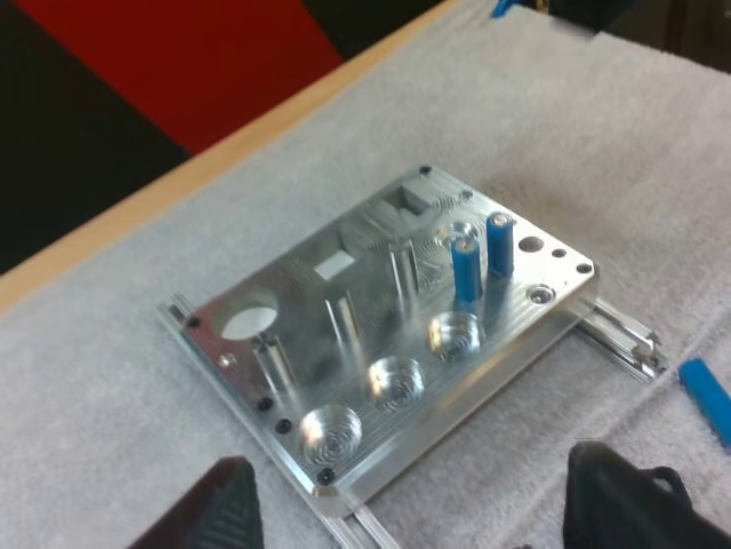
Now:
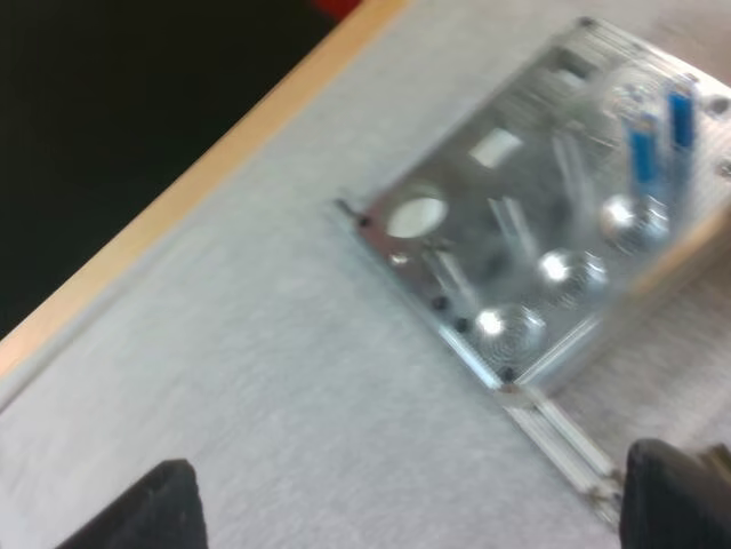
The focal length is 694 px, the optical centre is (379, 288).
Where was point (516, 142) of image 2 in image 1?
[355, 261]
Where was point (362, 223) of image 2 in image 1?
[192, 324]
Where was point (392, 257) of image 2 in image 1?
[221, 359]
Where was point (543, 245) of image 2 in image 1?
[371, 353]
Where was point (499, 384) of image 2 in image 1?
[319, 488]
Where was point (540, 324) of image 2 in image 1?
[364, 427]
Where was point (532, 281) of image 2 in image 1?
[360, 386]
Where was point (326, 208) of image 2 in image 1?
[157, 315]
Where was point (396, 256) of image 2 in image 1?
[226, 357]
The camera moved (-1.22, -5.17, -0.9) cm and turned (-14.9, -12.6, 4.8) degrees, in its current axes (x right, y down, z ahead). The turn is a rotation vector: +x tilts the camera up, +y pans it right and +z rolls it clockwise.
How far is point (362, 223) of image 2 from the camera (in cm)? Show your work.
Same point in image 1: (192, 324)
Lens distortion: small
Without the rotation = (192, 324) rotated by (14.9, 12.6, -4.8) degrees = (344, 152)
Parallax in y = 152 - 223 = -71 px
Pixels from centre = 152 - 288 = -136 px
Depth = (focal length * move down - pixels from centre * move ahead) / parallax = (694 * (-5.17) - (-136) * (-0.9)) / (-71) = (-3587.98 - 122.4) / (-71) = -3710.38 / (-71) = 52.3 cm
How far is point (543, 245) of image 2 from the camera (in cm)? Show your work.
Same point in image 1: (371, 353)
Lens distortion: small
Without the rotation = (371, 353) rotated by (14.9, 12.6, -4.8) degrees = (525, 164)
Parallax in y = 164 - 245 = -81 px
Pixels from centre = 164 - 288 = -124 px
Depth = (focal length * move down - pixels from centre * move ahead) / parallax = (694 * (-5.17) - (-124) * (-0.9)) / (-81) = (-3587.98 - 111.6) / (-81) = -3699.58 / (-81) = 45.7 cm
